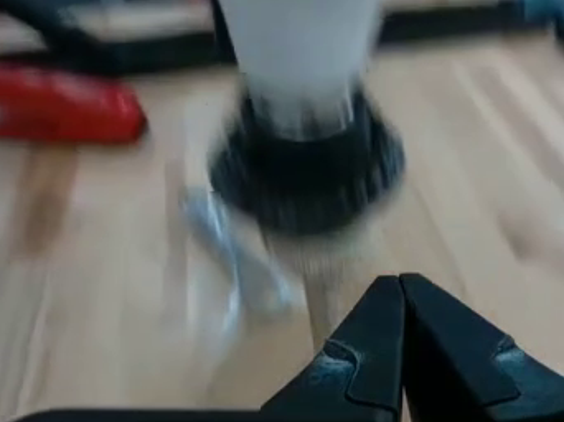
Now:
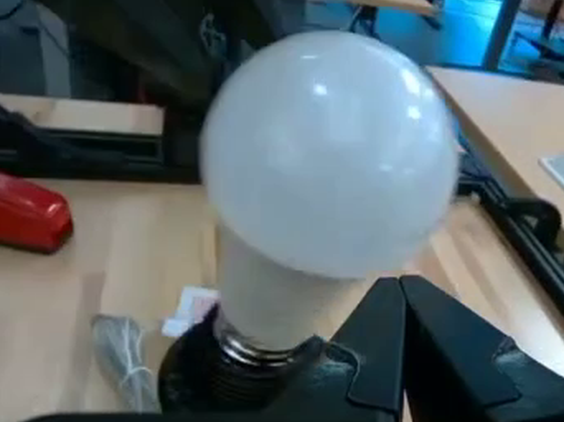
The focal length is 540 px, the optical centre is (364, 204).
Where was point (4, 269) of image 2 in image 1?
[94, 168]
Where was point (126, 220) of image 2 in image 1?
[196, 107]
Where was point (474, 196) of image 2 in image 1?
[554, 31]
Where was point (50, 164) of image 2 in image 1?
[115, 66]
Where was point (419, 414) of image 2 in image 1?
on the gripper
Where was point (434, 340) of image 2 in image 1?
on the gripper
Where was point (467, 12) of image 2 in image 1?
out of view
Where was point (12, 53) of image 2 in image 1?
out of view
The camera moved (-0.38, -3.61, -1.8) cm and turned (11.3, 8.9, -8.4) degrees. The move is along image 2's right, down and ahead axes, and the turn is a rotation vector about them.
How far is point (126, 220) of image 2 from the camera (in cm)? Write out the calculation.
In image 1: (196, 107)
Lens distortion: small
Corrected for the turn = (196, 107) rotated by (-11.3, -8.9, 8.4) degrees = (112, 181)
Parallax in y = 181 - 220 = -39 px
Pixels from centre = 181 - 204 = -23 px
Depth = (focal length × move down - pixels from centre × move ahead) / parallax = (540 × (-3.61) - (-23) × (-1.8)) / (-39) = (-1949.4 - 41.4) / (-39) = -1990.8 / (-39) = 51.0 cm
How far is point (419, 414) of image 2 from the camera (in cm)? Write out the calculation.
In image 1: it moves with the camera, so can't triangulate
Depth by eye ≈ 9.0 cm
